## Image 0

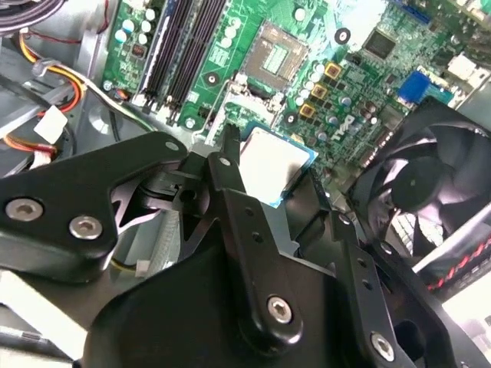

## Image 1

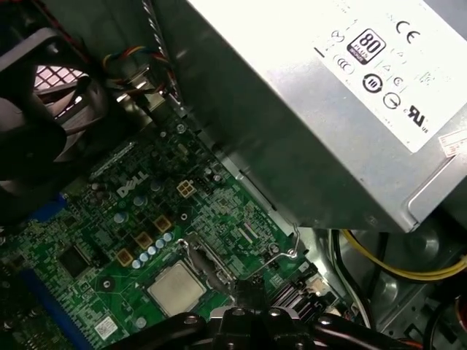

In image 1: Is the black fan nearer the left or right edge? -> left
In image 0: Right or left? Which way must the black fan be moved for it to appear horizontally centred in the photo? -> left
